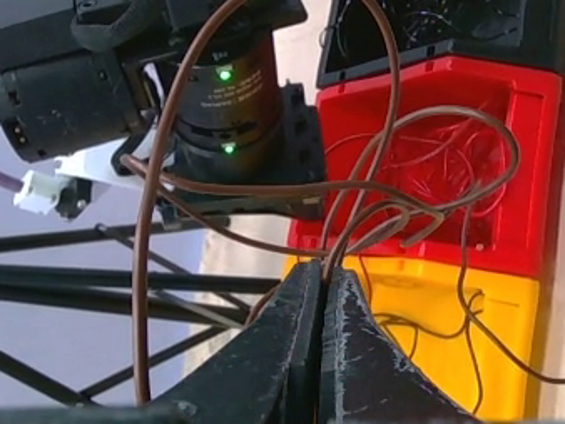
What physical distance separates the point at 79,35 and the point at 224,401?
0.743 ft

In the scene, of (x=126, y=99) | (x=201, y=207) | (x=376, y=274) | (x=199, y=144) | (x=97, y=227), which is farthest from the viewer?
(x=97, y=227)

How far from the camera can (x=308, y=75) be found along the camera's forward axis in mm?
657

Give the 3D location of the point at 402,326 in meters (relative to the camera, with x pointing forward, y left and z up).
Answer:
(0.466, -0.086, -0.082)

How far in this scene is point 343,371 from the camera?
8.6 centimetres

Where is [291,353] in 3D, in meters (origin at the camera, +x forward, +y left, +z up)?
(0.094, -0.002, -0.020)

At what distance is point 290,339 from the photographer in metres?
0.10

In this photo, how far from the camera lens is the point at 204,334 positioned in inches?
24.36

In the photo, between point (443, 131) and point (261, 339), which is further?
point (443, 131)

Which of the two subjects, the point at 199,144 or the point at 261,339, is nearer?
the point at 261,339

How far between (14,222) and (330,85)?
408 mm

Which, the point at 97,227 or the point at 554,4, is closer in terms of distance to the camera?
the point at 554,4

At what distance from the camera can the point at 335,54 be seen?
48.2 centimetres

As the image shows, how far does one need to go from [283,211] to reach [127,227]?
279 mm

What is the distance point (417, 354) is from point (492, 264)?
12.4 cm

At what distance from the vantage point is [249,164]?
34.0 centimetres

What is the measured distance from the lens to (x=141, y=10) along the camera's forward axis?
26.2 centimetres

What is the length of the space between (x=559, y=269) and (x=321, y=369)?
0.32 metres

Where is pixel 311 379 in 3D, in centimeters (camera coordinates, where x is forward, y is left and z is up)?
(8.6, -0.4, -2.2)

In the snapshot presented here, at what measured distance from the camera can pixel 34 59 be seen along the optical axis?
0.899 ft

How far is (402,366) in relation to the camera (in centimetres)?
8.8

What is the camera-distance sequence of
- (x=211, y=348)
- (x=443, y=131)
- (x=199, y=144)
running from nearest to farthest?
(x=199, y=144), (x=443, y=131), (x=211, y=348)

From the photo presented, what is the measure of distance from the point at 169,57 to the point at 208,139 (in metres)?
0.06
